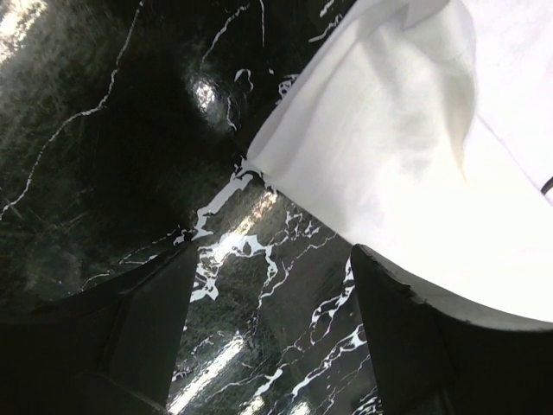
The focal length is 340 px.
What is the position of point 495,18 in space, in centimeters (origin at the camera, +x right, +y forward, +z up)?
(9.6, 14.7, 8.5)

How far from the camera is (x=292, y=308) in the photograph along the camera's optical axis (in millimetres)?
204

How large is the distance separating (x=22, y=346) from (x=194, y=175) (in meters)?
0.093

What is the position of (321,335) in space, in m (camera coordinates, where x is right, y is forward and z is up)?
(0.030, 0.231, -0.086)

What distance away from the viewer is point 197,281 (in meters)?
0.166

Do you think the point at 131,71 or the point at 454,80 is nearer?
the point at 131,71

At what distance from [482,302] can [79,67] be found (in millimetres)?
329

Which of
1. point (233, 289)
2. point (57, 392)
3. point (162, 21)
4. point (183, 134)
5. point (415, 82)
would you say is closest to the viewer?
point (57, 392)

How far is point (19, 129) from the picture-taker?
10.7cm

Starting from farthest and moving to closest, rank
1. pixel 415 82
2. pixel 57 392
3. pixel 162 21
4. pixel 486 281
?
pixel 486 281, pixel 415 82, pixel 162 21, pixel 57 392

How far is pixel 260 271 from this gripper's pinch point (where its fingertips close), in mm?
33

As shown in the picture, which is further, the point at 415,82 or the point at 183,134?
the point at 415,82

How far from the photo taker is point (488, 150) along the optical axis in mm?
189

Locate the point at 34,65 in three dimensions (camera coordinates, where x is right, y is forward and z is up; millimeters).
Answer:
(-73, 100, 44)

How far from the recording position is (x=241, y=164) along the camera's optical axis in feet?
0.466

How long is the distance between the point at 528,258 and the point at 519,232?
45 millimetres

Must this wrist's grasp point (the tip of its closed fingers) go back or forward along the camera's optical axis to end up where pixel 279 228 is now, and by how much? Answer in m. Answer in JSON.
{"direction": "forward", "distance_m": 0.018}

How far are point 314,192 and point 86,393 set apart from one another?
118 millimetres

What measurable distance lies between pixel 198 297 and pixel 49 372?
0.375ft

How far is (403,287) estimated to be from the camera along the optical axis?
96mm

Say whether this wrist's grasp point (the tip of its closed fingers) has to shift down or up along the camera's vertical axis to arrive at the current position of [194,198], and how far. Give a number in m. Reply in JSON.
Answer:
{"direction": "up", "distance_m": 0.024}

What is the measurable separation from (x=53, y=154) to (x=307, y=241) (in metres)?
0.119

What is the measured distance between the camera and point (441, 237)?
0.216m

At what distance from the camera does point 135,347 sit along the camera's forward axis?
9.0cm

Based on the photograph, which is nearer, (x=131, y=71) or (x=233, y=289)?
(x=131, y=71)

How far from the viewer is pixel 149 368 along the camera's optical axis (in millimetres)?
99

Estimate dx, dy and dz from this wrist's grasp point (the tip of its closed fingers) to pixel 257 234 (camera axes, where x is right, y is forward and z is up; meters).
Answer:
(-0.008, 0.016, 0.008)
